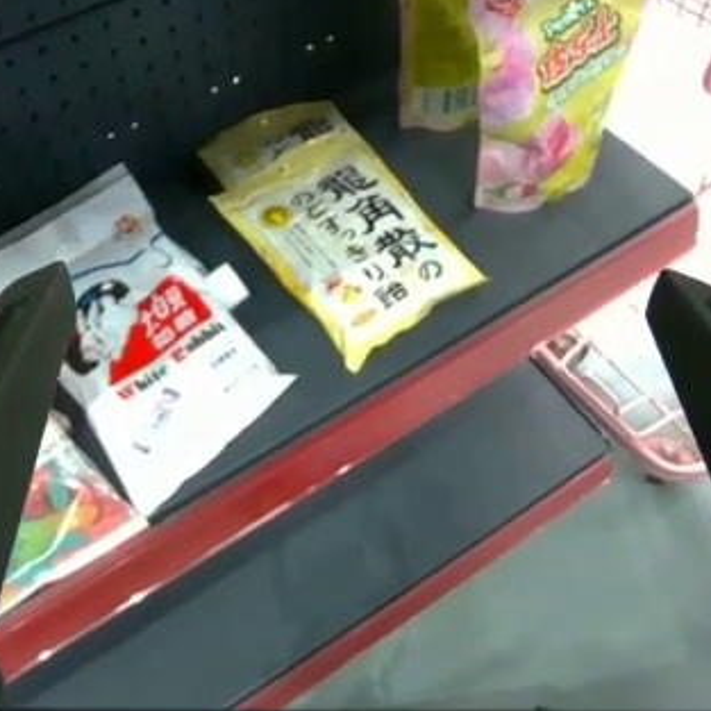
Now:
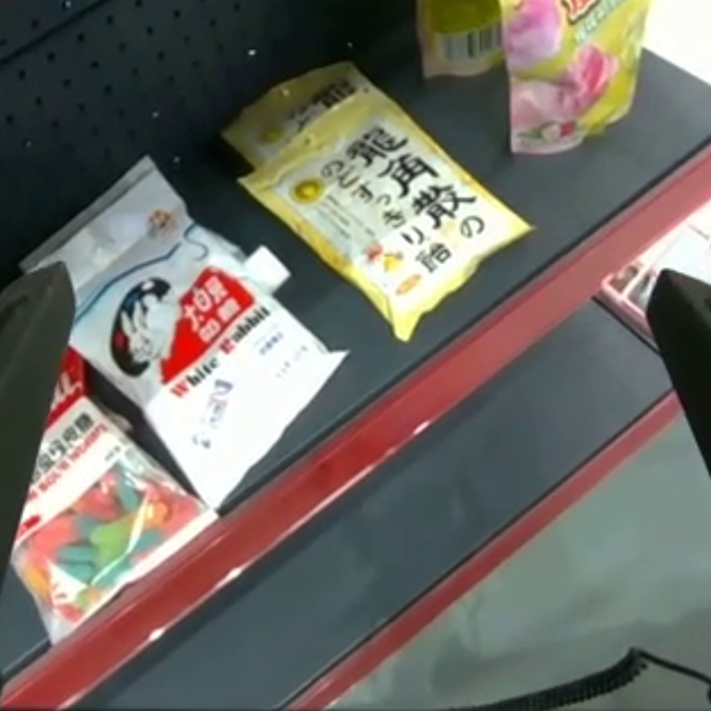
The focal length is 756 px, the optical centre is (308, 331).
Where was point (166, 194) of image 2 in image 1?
[137, 201]
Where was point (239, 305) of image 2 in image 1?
[196, 317]
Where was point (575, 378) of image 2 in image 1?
[509, 436]
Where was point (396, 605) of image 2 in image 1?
[310, 644]
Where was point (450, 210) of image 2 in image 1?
[412, 252]
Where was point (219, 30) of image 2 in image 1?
[209, 52]
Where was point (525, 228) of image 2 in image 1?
[480, 278]
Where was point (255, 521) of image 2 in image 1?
[182, 536]
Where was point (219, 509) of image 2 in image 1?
[149, 518]
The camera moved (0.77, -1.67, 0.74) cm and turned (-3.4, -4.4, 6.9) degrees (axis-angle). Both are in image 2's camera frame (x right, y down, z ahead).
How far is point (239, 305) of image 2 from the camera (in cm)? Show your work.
Match in image 1: (196, 317)
Lens distortion: small
With the camera's turn undone = (196, 317) rotated by (3.4, 4.4, -6.9) degrees = (251, 282)
Parallax in y = 282 - 305 = -23 px
Pixels from centre = 282 - 331 = -49 px
Depth = (focal length * move down - pixels from centre * move ahead) / parallax = (756 * (-1.67) - (-49) * 0.74) / (-23) = (-1262.52 - (-36.26)) / (-23) = -1226.26 / (-23) = 53.3 cm
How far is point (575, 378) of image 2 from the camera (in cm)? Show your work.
Match in image 1: (509, 436)
Lens distortion: small
With the camera's turn undone = (509, 436) rotated by (3.4, 4.4, -6.9) degrees = (580, 364)
Parallax in y = 364 - 378 = -14 px
Pixels from centre = 364 - 331 = 33 px
Depth = (focal length * move down - pixels from centre * move ahead) / parallax = (756 * (-1.67) - 33 * 0.74) / (-14) = (-1262.52 - 24.42) / (-14) = -1286.94 / (-14) = 91.9 cm
